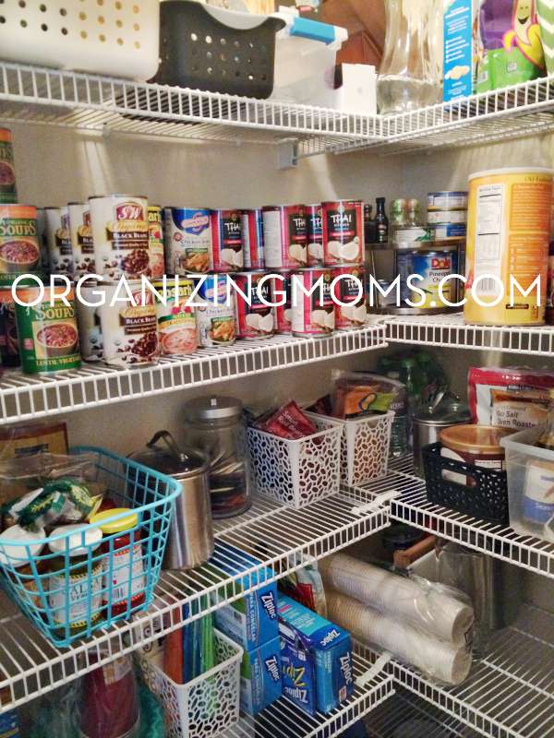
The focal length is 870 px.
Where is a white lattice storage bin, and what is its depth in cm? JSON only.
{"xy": [297, 464], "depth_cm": 149.6}
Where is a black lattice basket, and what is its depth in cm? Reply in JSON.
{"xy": [467, 494], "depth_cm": 145.5}
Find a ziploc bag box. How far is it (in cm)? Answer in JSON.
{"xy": [313, 659], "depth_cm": 143.2}
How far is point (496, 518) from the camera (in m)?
1.422
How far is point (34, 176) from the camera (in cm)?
134.0
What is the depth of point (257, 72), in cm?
129.1
